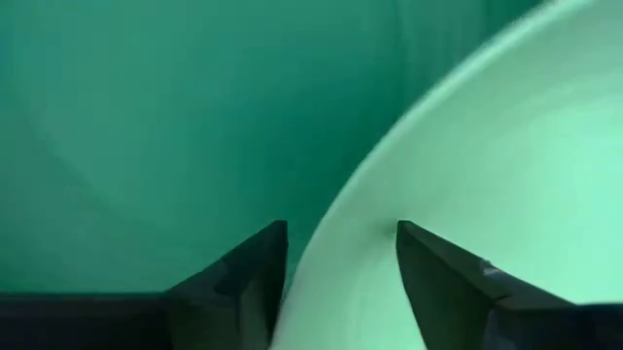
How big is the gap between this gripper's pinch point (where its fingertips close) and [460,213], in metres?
0.055

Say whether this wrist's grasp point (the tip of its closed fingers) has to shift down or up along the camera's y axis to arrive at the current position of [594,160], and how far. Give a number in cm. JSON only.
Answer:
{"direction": "up", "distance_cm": 2.5}

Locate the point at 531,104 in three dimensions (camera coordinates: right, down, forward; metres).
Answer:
(0.081, -0.027, 0.115)

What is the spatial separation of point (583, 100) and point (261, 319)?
135 millimetres

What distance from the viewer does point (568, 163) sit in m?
0.127

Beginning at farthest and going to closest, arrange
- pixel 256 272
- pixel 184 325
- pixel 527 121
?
pixel 527 121 > pixel 256 272 > pixel 184 325

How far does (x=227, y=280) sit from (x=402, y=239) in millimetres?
56

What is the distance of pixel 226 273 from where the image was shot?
0.067m

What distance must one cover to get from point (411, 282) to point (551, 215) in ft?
0.287

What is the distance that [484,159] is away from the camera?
0.122 meters

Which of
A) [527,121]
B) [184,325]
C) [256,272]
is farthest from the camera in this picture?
[527,121]

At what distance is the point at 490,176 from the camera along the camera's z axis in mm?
126

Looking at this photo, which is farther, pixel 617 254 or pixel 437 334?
pixel 617 254

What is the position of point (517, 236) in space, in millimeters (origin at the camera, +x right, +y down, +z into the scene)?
(90, 26, 137)

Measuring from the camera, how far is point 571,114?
118 millimetres

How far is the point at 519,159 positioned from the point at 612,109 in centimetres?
3.5

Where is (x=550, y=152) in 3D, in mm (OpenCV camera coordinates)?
(96, -10, 125)

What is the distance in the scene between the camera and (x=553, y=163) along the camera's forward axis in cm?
12.7

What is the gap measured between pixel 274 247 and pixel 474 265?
48 mm

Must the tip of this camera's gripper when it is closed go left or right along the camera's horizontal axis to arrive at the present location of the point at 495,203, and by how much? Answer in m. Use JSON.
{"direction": "right", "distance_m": 0.066}

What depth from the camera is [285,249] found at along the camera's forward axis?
0.308 feet

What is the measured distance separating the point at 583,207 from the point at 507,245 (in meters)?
0.035

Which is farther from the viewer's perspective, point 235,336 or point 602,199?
point 602,199

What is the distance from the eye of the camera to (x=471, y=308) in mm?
62

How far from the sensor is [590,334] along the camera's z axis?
3.9 cm

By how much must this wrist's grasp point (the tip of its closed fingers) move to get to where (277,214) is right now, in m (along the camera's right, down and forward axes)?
(-0.026, -0.002, 0.033)

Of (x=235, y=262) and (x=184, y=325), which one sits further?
(x=235, y=262)
